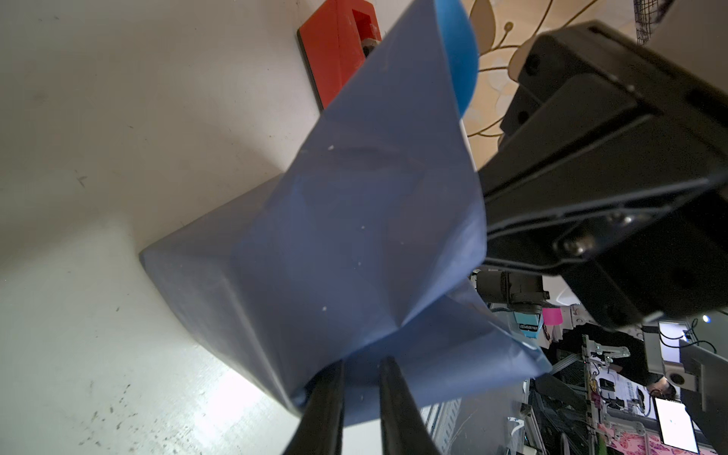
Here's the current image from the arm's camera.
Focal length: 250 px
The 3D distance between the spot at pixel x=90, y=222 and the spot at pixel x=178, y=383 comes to 4.2 in.
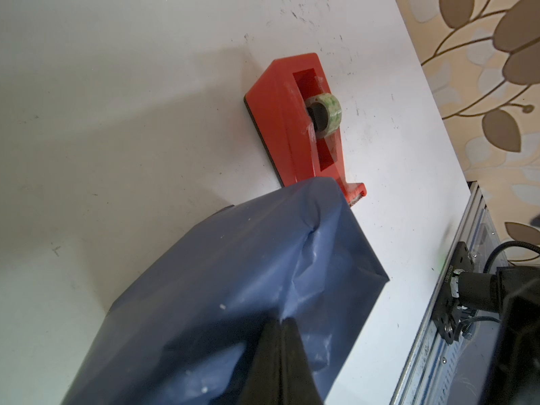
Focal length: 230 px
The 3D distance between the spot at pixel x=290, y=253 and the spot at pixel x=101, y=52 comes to 8.6 in.
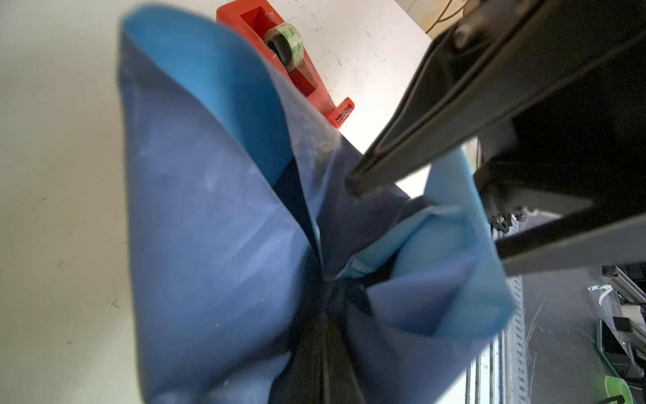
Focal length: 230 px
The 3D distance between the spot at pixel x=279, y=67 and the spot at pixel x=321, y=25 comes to 8.3 in.
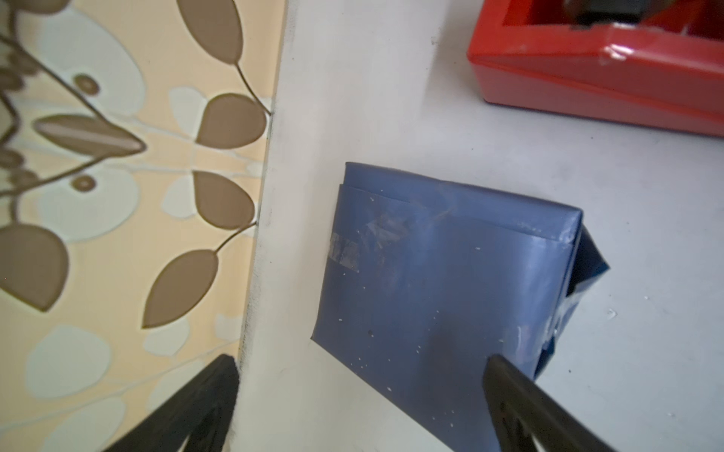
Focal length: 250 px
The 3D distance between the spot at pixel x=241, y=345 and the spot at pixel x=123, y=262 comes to 8.2 in.
